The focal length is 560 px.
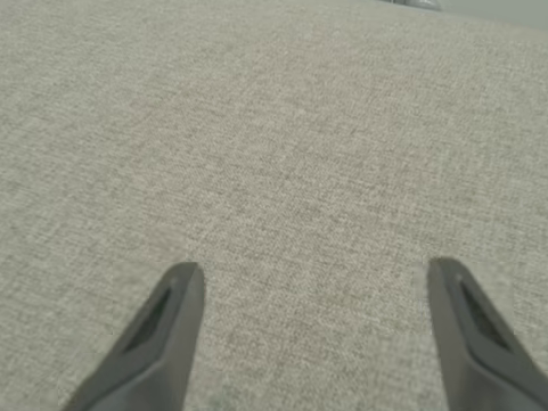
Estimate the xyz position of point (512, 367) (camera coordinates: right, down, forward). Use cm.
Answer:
(3.4, 2.3, 7.8)

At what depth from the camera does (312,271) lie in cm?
15.5

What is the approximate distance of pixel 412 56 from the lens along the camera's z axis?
25.3 cm

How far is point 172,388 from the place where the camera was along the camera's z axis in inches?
3.45

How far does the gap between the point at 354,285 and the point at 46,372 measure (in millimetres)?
80

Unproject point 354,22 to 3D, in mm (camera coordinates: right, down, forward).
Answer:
(41, -92, 286)

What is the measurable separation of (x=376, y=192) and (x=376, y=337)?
0.055 m

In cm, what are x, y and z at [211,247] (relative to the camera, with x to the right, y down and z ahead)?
(-1.8, 1.2, 16.2)

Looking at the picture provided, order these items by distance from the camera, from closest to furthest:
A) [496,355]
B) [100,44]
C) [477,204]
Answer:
[496,355], [477,204], [100,44]

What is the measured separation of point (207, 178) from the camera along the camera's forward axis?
184 mm

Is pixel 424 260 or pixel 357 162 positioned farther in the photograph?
pixel 357 162

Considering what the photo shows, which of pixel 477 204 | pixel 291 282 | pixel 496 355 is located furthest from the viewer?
pixel 477 204

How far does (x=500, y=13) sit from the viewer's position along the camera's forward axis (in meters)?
0.593

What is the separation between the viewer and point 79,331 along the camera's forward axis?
0.468ft

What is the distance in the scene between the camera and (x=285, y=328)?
141mm

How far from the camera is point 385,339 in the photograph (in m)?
0.139

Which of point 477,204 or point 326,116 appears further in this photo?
point 326,116

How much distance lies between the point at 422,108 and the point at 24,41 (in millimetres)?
180

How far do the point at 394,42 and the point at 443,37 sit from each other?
0.092ft

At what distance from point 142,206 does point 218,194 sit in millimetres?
23

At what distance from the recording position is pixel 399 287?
0.492ft

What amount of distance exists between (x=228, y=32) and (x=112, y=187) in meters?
0.119
